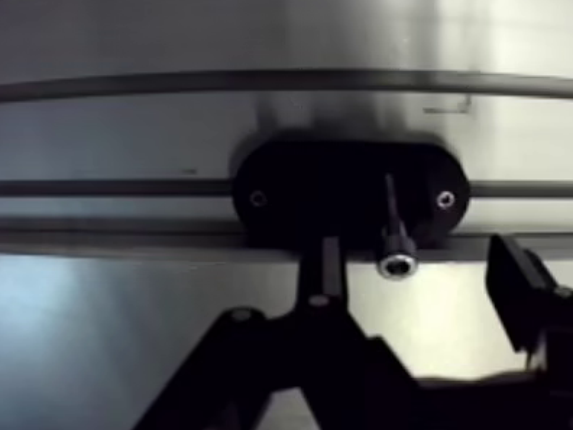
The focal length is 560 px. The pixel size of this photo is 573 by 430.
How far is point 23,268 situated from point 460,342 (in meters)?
0.23

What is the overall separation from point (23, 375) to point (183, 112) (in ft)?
0.66

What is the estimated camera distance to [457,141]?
0.764 feet

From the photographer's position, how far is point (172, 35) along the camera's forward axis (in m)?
0.22

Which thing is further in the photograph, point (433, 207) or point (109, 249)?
point (109, 249)

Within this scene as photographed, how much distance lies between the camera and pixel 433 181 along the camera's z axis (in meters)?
0.23

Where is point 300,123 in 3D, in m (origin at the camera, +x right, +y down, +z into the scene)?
(0.006, -0.039, 0.235)

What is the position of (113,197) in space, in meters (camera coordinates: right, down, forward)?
(-0.083, -0.008, 0.259)

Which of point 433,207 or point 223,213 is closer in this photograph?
point 433,207

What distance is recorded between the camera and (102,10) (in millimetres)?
215

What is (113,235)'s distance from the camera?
0.873ft

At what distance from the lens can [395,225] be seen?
0.21 m

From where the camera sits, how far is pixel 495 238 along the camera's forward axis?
0.17 meters

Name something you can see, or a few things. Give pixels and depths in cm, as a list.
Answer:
- aluminium table [145, 126]: 24.0 cm
- slim metal bolt [394, 235]: 20.6 cm
- black oval block [288, 191]: 23.7 cm

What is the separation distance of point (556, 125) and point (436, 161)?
0.06 m

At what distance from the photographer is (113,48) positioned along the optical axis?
0.731ft

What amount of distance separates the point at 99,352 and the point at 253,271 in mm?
109

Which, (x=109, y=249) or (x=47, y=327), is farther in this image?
(x=47, y=327)
